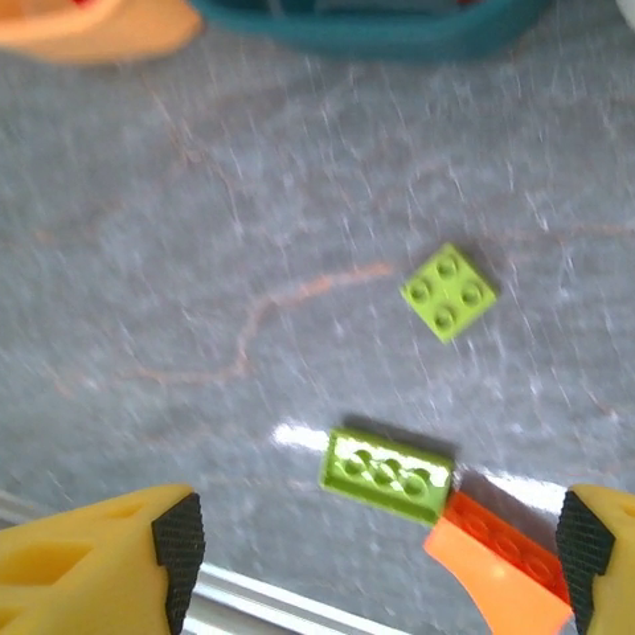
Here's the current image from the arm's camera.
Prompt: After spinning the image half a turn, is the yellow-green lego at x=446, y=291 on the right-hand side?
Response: No.

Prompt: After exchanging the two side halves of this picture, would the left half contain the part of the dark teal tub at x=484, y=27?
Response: Yes.

